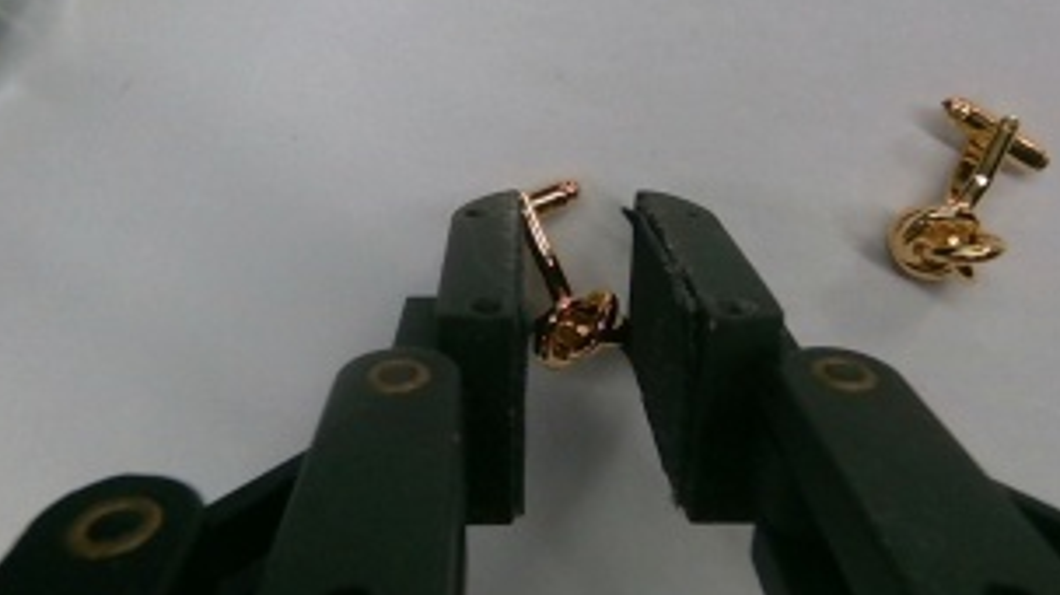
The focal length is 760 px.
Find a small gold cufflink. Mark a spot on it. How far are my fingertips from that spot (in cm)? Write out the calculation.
Where the fingertips would meet: pixel (593, 278), depth ≈ 11.2 cm
Small gold cufflink: pixel (939, 239), depth ≈ 10.4 cm
Forward = object depth - fingertip depth = 10.4 - 11.2 = -0.8 cm
Right of the fingertips ≈ 4.7 cm
Down from the fingertips ≈ -0.6 cm
Total distance = √(forward² + right² + down²) = √((-0.8)² + 4.7² + (-0.6)²) = 4.8 cm
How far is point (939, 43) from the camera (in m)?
0.11
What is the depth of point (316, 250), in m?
0.11
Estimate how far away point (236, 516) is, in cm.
6.0
